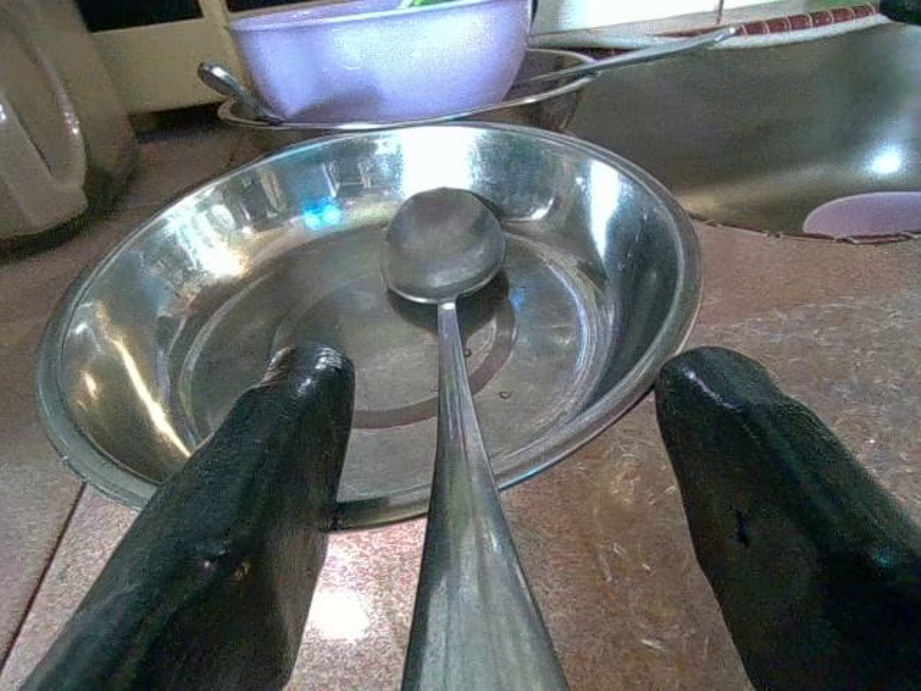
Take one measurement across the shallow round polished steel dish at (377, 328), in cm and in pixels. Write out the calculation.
Physical span ≈ 14.6 cm
Edges: (37, 365), (700, 294)
Span in the image = √((700 - 37)² + (365 - 294)²) = 667 px
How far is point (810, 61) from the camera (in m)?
0.474
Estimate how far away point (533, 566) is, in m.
0.119
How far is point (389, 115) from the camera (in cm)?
23.2
